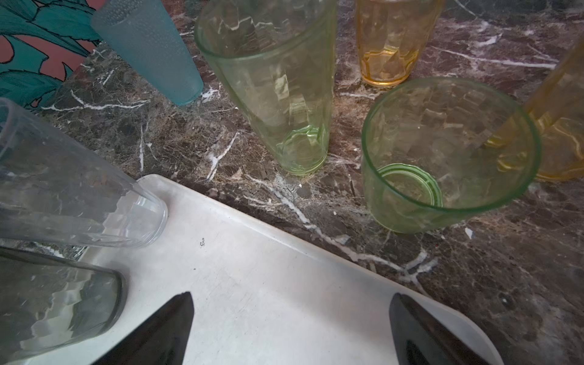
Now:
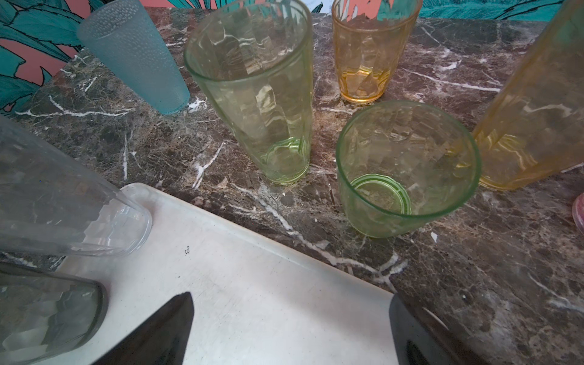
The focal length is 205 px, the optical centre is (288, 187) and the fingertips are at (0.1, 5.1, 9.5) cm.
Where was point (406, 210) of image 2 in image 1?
[437, 203]
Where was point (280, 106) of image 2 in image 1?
[300, 91]
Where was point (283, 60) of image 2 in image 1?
[303, 32]
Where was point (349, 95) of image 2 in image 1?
[371, 79]
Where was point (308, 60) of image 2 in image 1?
[331, 33]
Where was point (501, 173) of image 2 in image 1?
[552, 162]
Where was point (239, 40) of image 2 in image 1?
[255, 24]
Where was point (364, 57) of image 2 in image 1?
[389, 35]
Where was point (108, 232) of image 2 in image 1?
[126, 223]
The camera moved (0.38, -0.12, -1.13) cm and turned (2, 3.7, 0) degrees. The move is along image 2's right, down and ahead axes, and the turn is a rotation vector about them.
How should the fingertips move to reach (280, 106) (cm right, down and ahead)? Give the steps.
Same point in image 1: (300, 91)
Lens distortion: small
With the camera's turn undone = (300, 91) rotated by (-2, -3.7, 0) degrees = (287, 100)
Shift in x = 287 − 280 = 7 px, too small to triangulate
Depth by eye ≈ 13.9 cm
Right of the camera ≈ -0.5 cm
Down from the camera ≈ -5.1 cm
Offset = (right, down, depth) − fingertips = (-0.5, -5.1, 13.9) − (0.1, 5.1, 9.5) = (-0.6, -10.2, 4.4) cm
Is that point where the fingertips would close? no
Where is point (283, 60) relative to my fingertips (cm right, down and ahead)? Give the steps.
Same point in image 1: (303, 32)
Lens distortion: small
With the camera's turn undone = (303, 32) rotated by (-2, -3.7, 0) degrees = (290, 43)
Shift in y = 43 − 60 = -17 px
Pixels from centre = 43 − 187 = -144 px
Depth = (focal length × move down − pixels from centre × move ahead) / shift = (205 × (-0.12) − (-144) × (-1.13)) / (-17) = (-24.6 − 162.72) / (-17) = -187.32 / (-17) = 11.0 cm
Right of the camera ≈ -0.3 cm
Down from the camera ≈ -6.3 cm
Offset = (right, down, depth) − fingertips = (-0.3, -6.3, 11.0) − (0.1, 5.1, 9.5) = (-0.4, -11.4, 1.5) cm
Is that point where the fingertips would close? no
